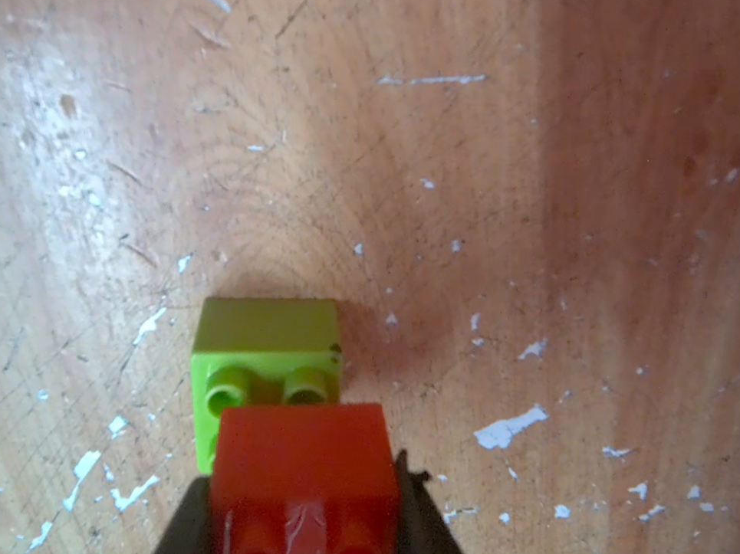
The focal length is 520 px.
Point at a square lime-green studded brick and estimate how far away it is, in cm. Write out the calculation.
Pixel: (268, 344)
Edges: (192, 385), (340, 385)
Span in pixels = 340 - 192 = 148 px
Actual span ~ 3.1 cm
Depth = focal length * actual span / span in pixels = 520 * 3.1 / 148 = 10.9 cm
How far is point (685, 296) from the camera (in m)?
0.127
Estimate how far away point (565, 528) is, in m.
0.156
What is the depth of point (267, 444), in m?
0.087
